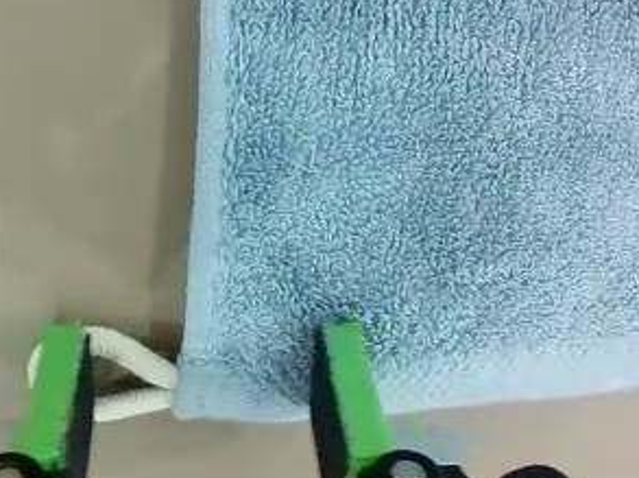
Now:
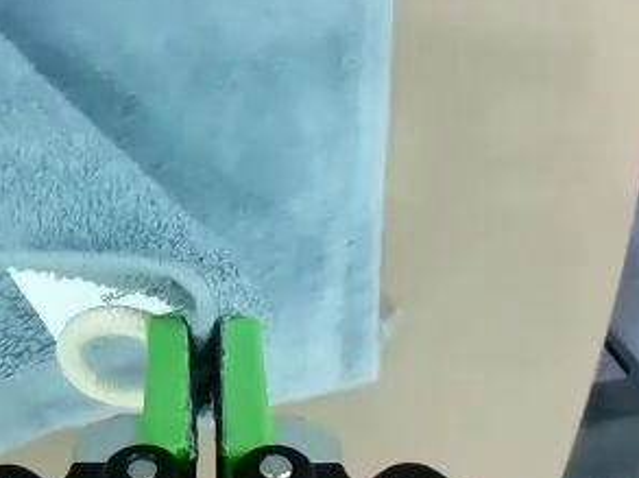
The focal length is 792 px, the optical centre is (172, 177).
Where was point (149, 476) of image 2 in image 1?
on the gripper
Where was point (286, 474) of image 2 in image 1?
on the gripper
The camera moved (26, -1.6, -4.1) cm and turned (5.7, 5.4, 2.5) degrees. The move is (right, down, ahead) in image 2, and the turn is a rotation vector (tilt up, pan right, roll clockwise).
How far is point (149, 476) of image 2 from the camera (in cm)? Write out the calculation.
Match in image 1: it moves with the camera, so can't triangulate
Depth ≈ 10.5 cm
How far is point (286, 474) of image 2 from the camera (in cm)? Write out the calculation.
Match in image 1: it moves with the camera, so can't triangulate
Depth ≈ 10.4 cm
